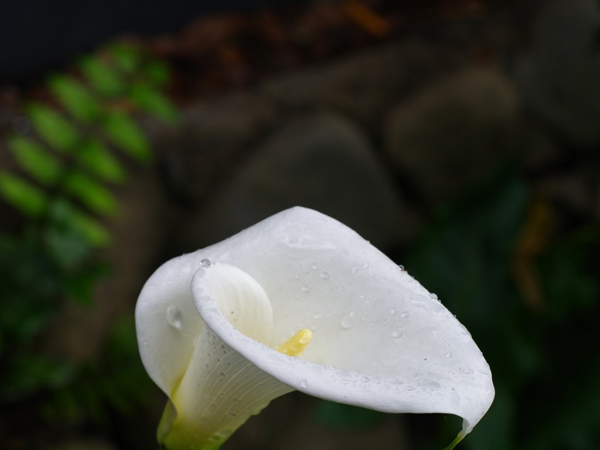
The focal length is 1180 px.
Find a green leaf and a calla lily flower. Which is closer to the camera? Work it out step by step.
Green leaf: pixel (78, 223), depth: about 85.0 cm
Calla lily flower: pixel (298, 331), depth: about 52.0 cm
Compare the depths: 52.0 < 85.0
Closer to the camera: calla lily flower
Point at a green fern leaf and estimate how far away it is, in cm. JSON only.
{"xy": [91, 194], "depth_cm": 85.6}
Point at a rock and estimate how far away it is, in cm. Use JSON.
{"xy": [305, 180], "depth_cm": 100.0}
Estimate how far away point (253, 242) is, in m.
0.524
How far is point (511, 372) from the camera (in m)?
0.920
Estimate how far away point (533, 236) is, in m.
1.141
